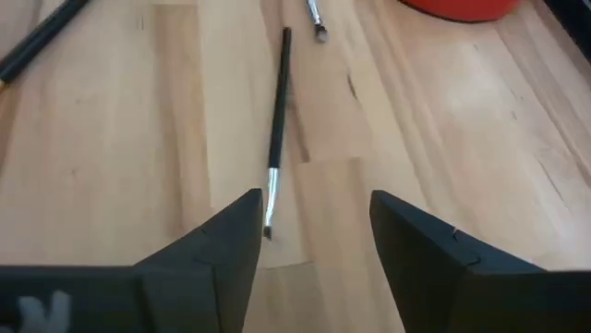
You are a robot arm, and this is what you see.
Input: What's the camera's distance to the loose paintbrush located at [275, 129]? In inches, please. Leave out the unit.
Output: 6.4
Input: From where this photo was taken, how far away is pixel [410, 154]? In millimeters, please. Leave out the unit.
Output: 173
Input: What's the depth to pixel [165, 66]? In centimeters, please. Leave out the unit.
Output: 17.4
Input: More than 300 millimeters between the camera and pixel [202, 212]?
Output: no
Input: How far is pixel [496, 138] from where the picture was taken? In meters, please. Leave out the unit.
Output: 0.186
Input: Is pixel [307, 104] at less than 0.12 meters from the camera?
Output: no
